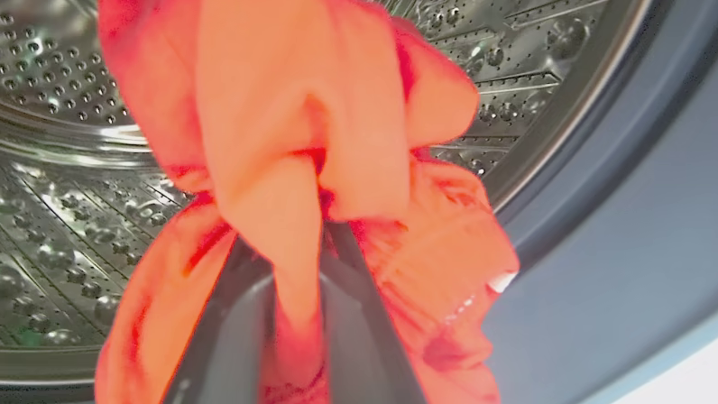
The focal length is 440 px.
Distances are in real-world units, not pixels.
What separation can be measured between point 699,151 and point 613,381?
3.62 inches

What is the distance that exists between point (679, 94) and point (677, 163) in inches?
1.02

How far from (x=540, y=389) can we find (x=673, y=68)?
139 mm

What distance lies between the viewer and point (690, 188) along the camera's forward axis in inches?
6.81

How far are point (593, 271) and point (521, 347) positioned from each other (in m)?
0.046

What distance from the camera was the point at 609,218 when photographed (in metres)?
0.199

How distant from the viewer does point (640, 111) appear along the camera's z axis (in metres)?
0.190

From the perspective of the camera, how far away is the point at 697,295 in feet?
0.559

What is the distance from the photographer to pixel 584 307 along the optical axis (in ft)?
0.657

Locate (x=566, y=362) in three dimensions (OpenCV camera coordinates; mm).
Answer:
(85, 67, 199)

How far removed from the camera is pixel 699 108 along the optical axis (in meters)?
0.168

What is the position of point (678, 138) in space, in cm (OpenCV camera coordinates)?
(11.8, -2.4, 17.6)

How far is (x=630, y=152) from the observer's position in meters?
0.193

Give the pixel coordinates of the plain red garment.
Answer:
[289, 71]

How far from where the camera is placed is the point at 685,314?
173 mm
